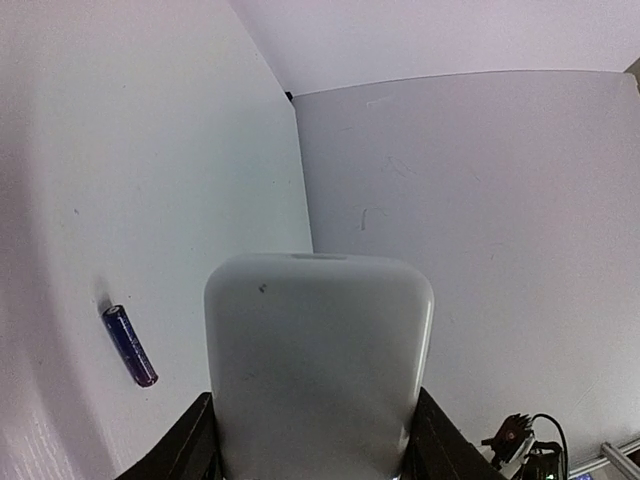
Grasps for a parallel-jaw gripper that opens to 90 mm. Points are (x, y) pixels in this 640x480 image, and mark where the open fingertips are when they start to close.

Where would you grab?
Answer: [[109, 368], [142, 330]]

